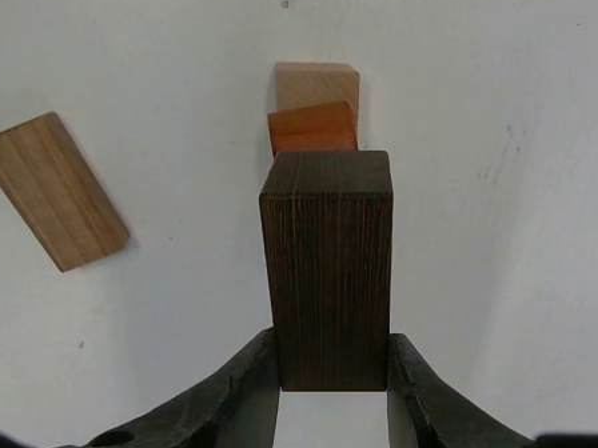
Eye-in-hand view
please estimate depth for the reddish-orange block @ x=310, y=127 19 cm.
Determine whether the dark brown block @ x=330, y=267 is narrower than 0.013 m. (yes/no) no
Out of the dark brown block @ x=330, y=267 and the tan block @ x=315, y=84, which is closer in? the dark brown block
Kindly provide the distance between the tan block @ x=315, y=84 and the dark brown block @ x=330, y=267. Just about 9 cm.
